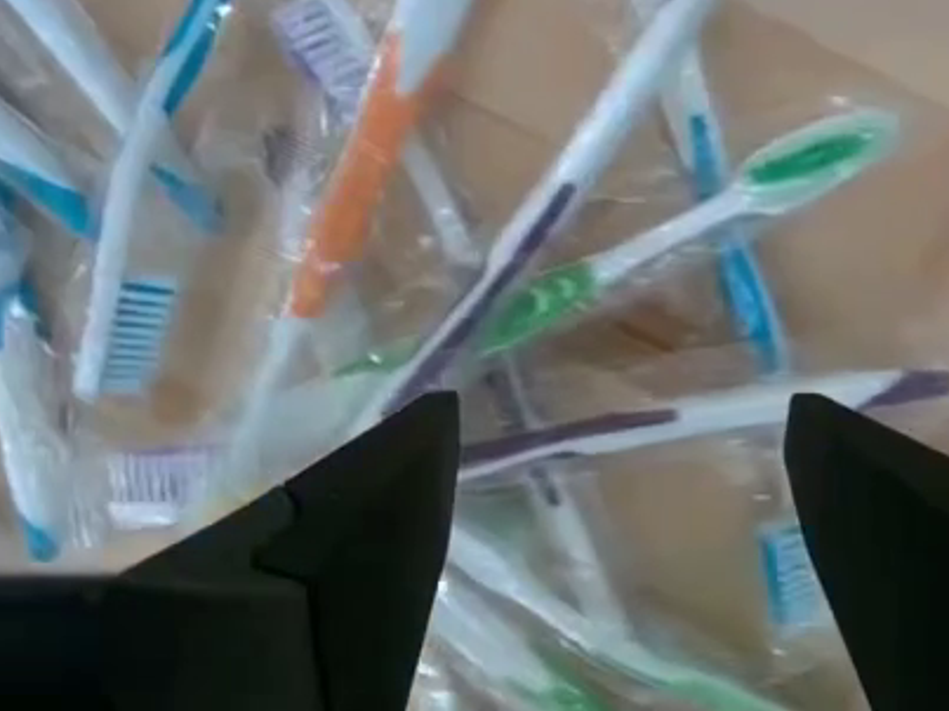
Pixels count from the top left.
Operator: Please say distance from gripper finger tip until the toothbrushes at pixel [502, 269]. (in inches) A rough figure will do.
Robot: Approx. 3 inches
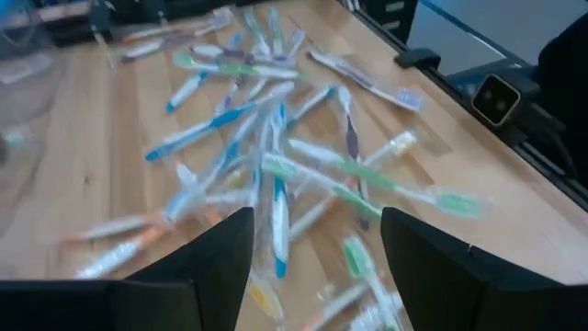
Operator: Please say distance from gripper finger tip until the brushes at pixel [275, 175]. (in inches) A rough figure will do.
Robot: Approx. 6 inches
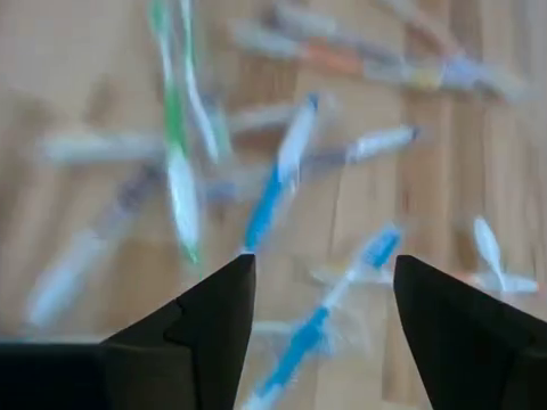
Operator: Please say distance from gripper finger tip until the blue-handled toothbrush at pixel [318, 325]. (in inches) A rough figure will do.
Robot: Approx. 6 inches
